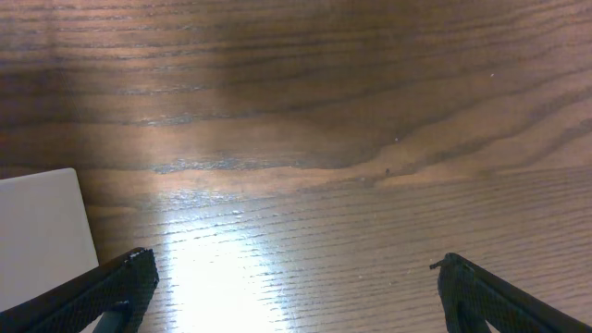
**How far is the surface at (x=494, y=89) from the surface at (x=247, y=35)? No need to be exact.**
15 cm

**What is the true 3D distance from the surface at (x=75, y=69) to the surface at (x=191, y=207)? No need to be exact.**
10 cm

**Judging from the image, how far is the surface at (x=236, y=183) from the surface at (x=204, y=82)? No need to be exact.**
6 cm

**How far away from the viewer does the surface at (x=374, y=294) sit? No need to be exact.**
19 cm

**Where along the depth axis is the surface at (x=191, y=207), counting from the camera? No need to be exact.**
17 cm

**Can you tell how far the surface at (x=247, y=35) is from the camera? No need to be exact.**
16 cm

